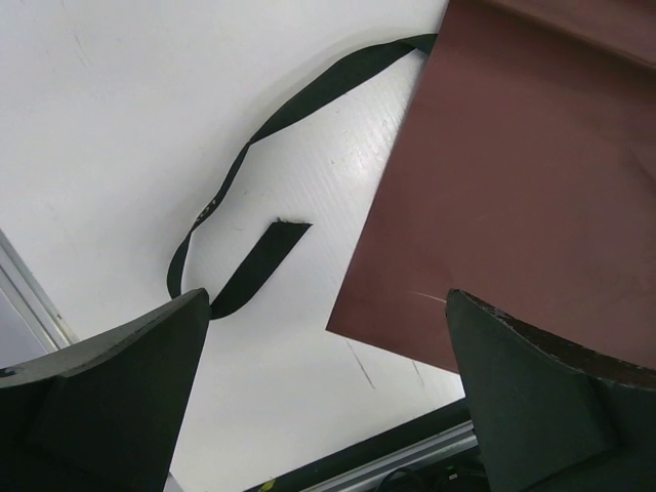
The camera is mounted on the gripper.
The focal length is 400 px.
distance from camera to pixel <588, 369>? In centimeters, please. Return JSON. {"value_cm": 7.4}
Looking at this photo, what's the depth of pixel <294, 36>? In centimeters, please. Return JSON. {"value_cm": 28.9}
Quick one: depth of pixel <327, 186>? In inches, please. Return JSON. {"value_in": 12.3}
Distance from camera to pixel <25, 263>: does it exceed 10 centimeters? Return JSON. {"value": true}
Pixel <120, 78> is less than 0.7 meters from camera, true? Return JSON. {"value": true}
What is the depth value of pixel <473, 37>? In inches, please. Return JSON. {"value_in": 10.9}
